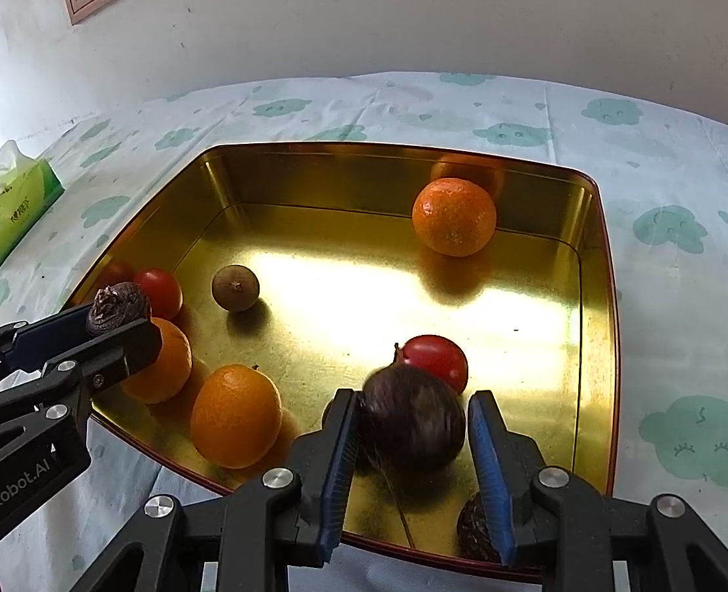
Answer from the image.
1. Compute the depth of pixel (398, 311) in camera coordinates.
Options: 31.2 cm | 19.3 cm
19.3 cm
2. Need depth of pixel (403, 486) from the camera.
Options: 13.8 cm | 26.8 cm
13.8 cm
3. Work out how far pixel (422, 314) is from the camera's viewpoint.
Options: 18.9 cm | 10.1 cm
18.9 cm
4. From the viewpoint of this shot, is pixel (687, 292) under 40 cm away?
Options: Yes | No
Yes
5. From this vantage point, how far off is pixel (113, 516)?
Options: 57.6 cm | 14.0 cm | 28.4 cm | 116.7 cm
14.0 cm
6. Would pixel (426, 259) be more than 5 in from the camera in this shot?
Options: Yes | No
Yes
